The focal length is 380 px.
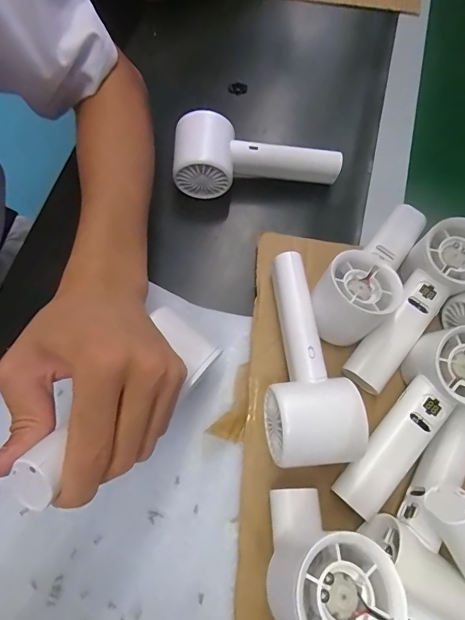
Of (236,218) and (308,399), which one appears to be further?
(236,218)

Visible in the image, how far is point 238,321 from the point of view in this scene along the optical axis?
327 millimetres

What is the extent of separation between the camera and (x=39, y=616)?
25.3cm

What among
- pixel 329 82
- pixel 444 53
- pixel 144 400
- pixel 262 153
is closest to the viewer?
pixel 144 400

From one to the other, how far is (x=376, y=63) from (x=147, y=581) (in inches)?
22.39

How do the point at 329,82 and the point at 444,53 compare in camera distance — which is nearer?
the point at 329,82

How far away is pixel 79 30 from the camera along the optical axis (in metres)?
0.281

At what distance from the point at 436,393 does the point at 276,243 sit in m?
0.175

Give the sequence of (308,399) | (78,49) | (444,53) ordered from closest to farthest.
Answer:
(308,399) → (78,49) → (444,53)

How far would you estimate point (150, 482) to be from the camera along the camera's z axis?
0.285 m

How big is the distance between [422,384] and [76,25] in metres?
0.366

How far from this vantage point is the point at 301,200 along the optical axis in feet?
1.288

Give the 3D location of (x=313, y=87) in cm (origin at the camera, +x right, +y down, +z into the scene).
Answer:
(11.3, -30.9, 53.1)

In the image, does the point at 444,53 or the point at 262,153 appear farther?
the point at 444,53

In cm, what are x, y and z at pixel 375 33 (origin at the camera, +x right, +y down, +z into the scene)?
(18.1, -34.9, 48.3)

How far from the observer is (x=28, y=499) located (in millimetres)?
182

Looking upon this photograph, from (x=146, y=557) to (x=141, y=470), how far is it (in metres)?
0.057

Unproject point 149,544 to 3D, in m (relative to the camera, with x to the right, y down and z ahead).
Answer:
(-0.059, 0.165, 0.270)

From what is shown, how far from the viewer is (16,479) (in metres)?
0.180

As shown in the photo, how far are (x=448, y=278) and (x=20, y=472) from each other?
31.2 centimetres

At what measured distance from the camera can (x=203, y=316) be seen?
33.2 cm

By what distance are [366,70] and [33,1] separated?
0.373m

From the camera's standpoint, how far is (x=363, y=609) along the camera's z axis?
0.632 feet
